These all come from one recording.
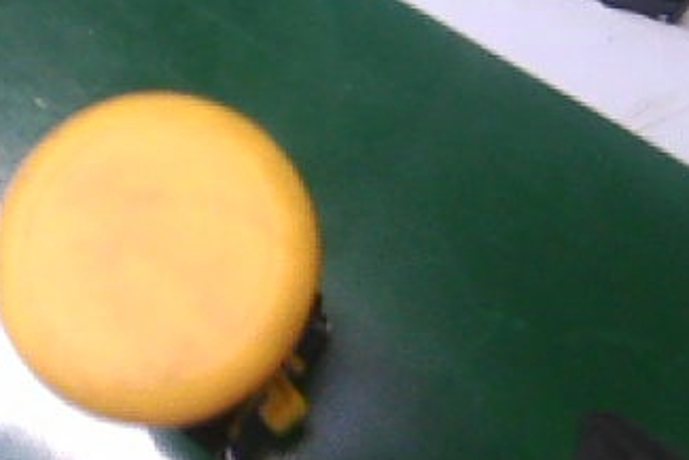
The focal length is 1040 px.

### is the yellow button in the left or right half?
Left.

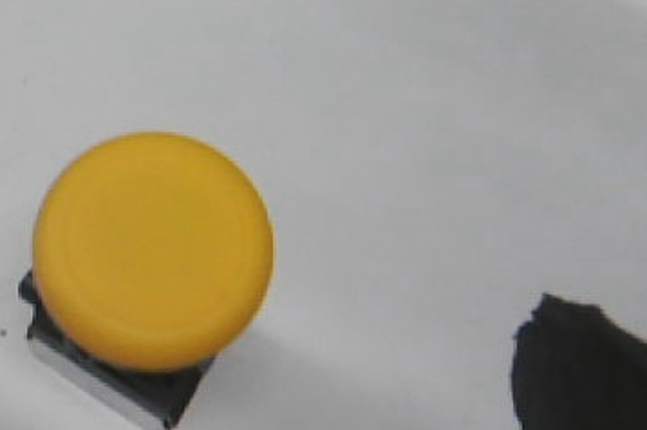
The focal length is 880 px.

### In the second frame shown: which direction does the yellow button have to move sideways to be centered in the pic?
Right.

